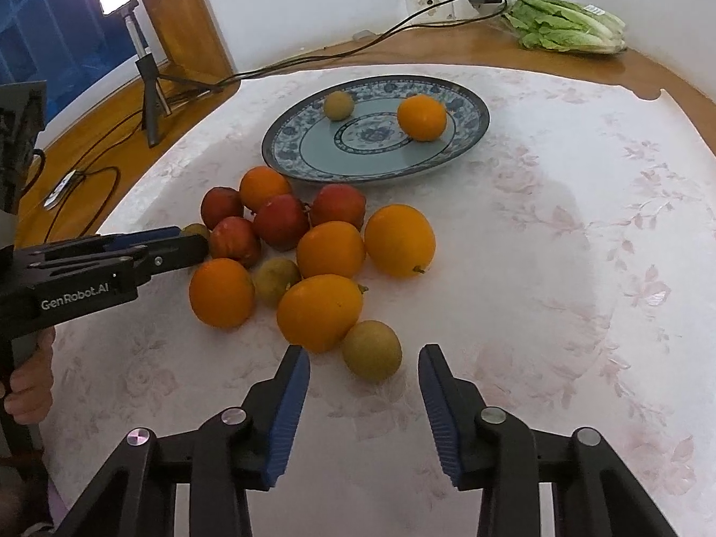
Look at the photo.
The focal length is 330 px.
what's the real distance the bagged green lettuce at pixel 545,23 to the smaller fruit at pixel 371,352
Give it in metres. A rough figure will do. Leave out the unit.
0.53
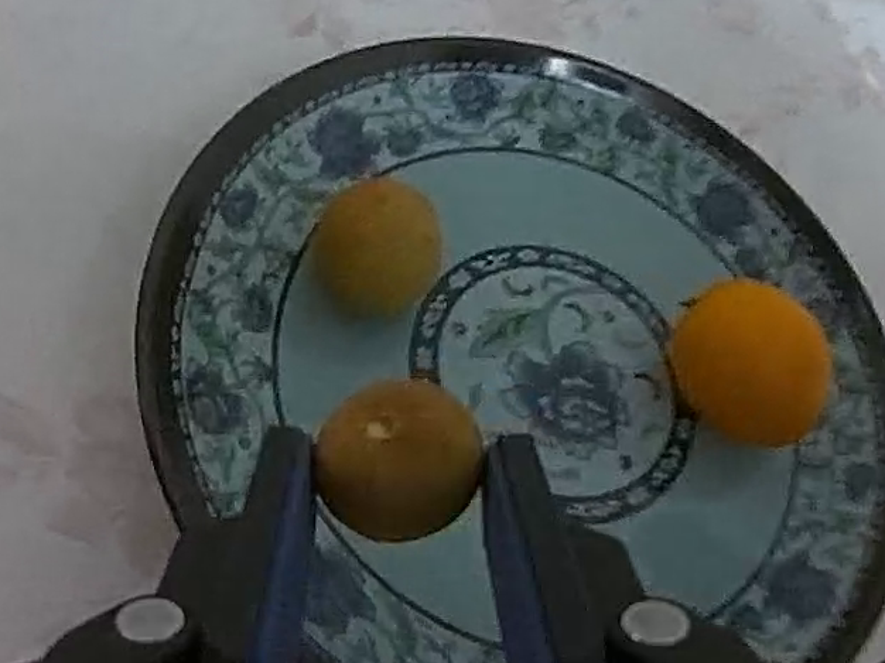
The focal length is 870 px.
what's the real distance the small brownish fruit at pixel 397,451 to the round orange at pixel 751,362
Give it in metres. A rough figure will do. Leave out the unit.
0.09
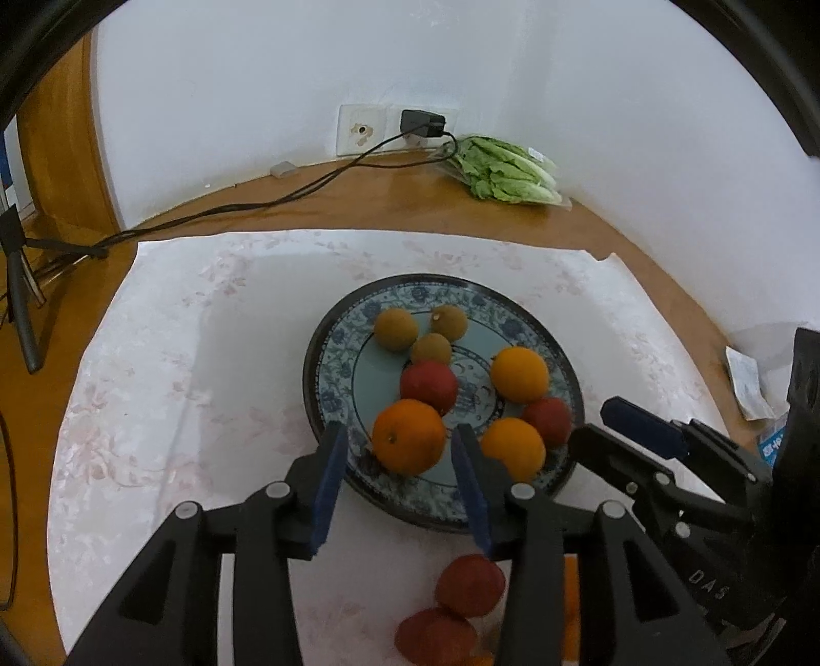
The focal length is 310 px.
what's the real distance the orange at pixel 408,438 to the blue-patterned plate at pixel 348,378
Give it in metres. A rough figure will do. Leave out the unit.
0.06
